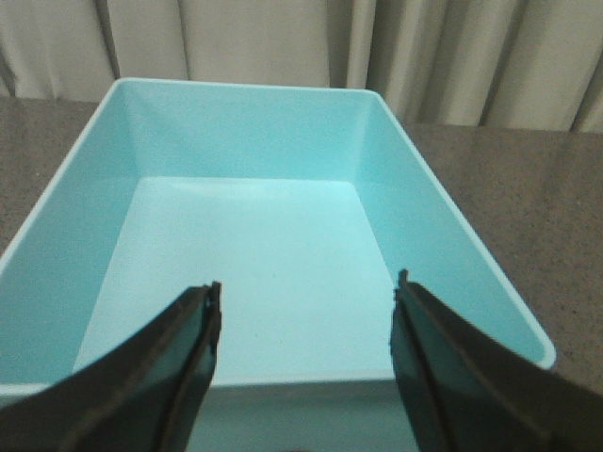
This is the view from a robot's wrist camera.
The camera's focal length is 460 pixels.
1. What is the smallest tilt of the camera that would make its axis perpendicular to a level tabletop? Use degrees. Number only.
54
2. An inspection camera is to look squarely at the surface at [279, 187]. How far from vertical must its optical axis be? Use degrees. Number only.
1
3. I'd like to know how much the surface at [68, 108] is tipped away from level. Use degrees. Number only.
0
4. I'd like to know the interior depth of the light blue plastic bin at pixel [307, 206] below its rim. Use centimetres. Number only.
9.8
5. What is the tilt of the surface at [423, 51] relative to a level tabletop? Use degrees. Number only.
89
